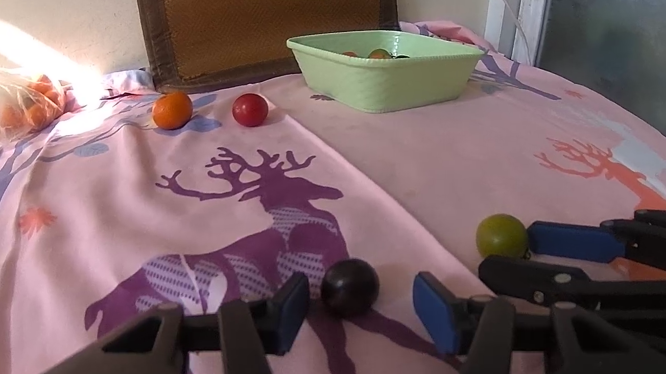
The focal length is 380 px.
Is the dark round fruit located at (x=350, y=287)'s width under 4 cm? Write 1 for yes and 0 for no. 1
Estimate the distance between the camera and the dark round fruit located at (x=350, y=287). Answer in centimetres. 15.0
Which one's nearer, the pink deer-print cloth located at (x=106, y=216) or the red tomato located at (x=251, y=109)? pink deer-print cloth
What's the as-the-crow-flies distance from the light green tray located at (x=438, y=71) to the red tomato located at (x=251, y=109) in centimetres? 17.4
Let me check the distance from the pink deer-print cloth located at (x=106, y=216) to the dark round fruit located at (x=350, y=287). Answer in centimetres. 15.8
